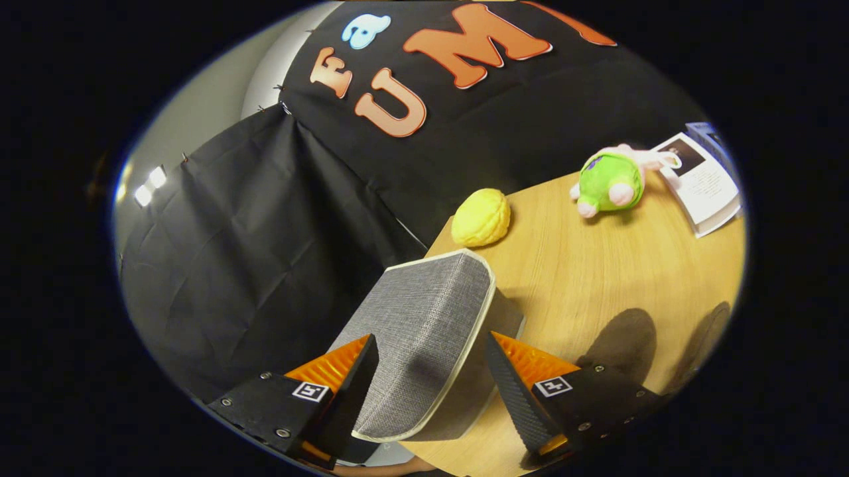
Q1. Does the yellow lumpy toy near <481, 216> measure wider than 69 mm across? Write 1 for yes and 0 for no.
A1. 1

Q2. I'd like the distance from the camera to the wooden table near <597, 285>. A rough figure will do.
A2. Roughly 24 cm.

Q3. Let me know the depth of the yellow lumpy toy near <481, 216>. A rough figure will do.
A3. Roughly 47 cm.

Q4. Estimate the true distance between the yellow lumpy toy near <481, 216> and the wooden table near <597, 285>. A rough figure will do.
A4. Roughly 29 cm.

